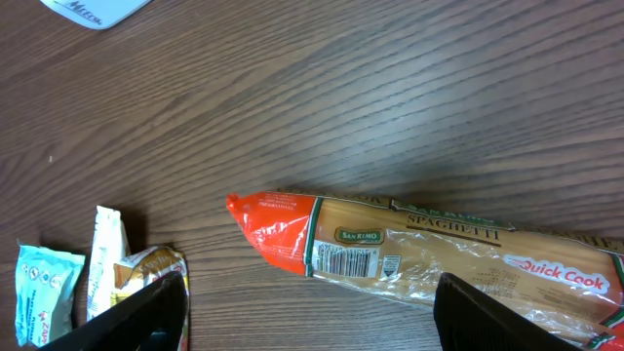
If the barcode were moved to the other side of the teal packet @ [49, 268], which way would it travel in the picture, left or right?
left
Which is horizontally closer to the right edge of the image, the teal packet @ [49, 268] or the barcode?
the barcode
A helper must lay a rope straight from the camera to one object. Which requires the longest rope, the teal packet @ [49, 268] or the barcode?
the teal packet
From the camera's view, which side of the gripper is the spaghetti packet @ [373, 244] not on, left or right?
left
Scanning the image from right to left, would you reach the spaghetti packet @ [373, 244] after or before the gripper?
before
